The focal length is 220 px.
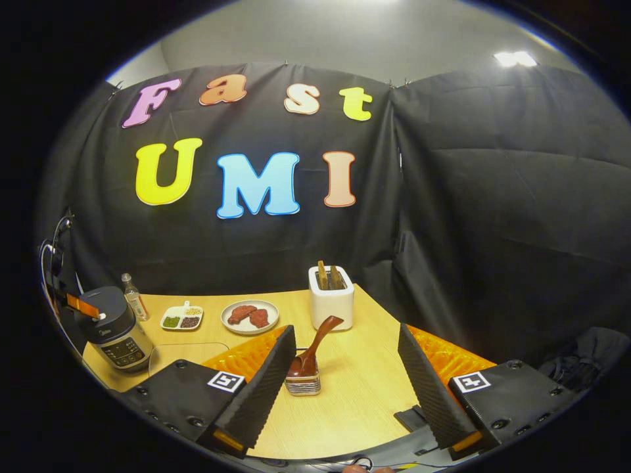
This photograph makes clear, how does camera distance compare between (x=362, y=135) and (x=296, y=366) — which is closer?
(x=296, y=366)

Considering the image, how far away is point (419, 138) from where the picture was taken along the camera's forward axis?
0.921m

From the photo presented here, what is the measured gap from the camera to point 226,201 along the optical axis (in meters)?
0.892

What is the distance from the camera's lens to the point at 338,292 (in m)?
0.566

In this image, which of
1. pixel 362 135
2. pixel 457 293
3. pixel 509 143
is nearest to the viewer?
pixel 509 143

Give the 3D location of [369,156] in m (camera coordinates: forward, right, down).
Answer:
(1.122, 0.300, -0.531)

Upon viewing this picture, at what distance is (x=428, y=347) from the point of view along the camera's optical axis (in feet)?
0.312

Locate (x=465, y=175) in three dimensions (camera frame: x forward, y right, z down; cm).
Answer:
(69.3, 62.0, -30.6)

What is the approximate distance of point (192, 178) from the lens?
808mm

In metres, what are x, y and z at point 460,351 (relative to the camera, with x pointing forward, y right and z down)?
(0.081, 0.079, 0.075)

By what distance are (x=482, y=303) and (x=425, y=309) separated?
0.300 meters

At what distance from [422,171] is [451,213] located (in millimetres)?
316

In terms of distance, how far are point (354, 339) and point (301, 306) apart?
0.950 feet

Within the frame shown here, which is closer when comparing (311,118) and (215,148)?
(215,148)

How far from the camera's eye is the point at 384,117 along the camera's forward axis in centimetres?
111.3

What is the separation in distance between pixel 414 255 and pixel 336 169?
0.657 m

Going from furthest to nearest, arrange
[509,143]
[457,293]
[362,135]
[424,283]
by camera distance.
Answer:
1. [362,135]
2. [424,283]
3. [457,293]
4. [509,143]

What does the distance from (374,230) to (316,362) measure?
915mm

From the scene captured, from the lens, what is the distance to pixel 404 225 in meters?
1.119

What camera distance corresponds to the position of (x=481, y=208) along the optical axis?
0.643 metres

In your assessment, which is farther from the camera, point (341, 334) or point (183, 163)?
point (183, 163)

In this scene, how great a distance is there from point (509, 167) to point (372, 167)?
74.9cm

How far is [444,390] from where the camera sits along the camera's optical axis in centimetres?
5.1
